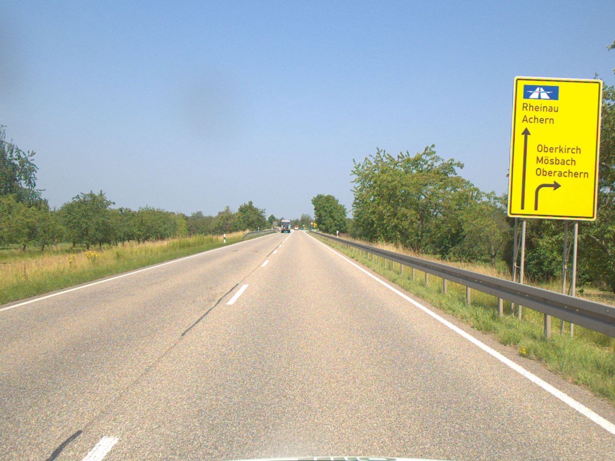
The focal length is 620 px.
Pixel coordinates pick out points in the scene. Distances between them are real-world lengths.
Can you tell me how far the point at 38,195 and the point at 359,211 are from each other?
130 ft

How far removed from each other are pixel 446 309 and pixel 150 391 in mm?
7470

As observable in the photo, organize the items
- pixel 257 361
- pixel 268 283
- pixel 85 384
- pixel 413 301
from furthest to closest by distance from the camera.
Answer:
pixel 268 283 > pixel 413 301 > pixel 257 361 > pixel 85 384

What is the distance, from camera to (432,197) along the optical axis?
127 ft

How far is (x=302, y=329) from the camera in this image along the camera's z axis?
9.56 m

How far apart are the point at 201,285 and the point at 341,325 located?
23.8ft

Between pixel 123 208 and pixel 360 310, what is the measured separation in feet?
237

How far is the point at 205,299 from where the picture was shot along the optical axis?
521 inches

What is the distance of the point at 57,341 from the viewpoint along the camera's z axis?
8.16 m

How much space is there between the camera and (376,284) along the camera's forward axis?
56.7 ft

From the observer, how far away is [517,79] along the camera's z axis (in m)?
12.2

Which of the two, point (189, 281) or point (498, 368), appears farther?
point (189, 281)

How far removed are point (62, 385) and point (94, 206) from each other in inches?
2422

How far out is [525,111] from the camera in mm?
12039

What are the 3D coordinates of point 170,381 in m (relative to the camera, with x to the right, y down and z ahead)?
(-1.36, 1.43, 6.20)

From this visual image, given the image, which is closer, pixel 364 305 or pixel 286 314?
pixel 286 314

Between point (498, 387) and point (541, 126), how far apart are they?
743 centimetres

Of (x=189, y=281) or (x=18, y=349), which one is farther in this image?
(x=189, y=281)

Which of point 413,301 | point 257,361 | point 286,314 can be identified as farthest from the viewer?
point 413,301

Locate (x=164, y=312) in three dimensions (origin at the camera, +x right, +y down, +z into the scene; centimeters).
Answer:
(-259, 141, 1128)

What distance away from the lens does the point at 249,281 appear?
17.8 m

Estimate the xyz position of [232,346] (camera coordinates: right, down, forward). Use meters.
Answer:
(-0.98, 1.45, 8.15)

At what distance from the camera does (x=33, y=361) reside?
694 centimetres
